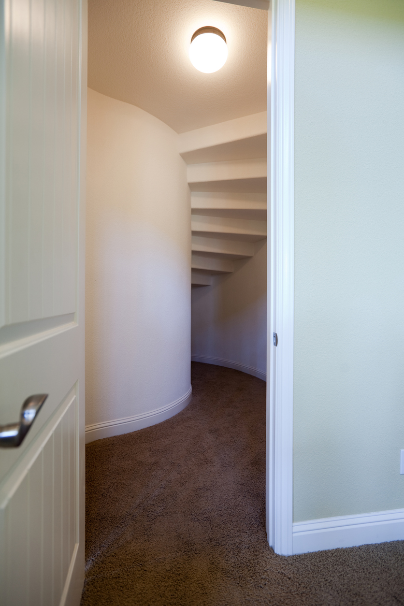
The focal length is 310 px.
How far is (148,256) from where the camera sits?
101 inches

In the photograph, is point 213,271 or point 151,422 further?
point 213,271

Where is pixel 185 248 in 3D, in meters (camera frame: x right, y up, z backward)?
(-0.16, 0.55, -3.07)

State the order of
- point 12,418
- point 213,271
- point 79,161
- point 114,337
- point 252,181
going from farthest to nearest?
point 213,271
point 252,181
point 114,337
point 79,161
point 12,418

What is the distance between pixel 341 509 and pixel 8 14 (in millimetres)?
1839

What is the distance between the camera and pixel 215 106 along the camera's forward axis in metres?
2.45

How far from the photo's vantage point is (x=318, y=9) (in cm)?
129

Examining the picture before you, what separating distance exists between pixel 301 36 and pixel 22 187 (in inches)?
53.8

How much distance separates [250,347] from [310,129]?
360 cm

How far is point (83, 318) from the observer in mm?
1093

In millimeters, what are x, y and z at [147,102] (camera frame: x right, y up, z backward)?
(-430, 1571, -2422)

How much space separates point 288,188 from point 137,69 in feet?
5.16

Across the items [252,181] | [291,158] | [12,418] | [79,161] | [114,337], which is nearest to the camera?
[12,418]

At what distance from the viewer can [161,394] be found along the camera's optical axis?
2707 mm

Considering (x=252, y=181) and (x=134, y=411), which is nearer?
(x=134, y=411)

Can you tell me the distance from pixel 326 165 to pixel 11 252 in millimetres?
1266

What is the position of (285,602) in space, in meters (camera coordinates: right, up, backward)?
(0.29, -1.04, -1.07)

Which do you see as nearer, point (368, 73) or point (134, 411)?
point (368, 73)

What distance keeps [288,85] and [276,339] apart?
1.04m

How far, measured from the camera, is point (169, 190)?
2.77 meters

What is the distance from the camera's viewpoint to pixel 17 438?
1.49 ft

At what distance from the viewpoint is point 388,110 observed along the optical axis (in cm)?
136

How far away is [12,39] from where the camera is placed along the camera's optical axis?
0.51m
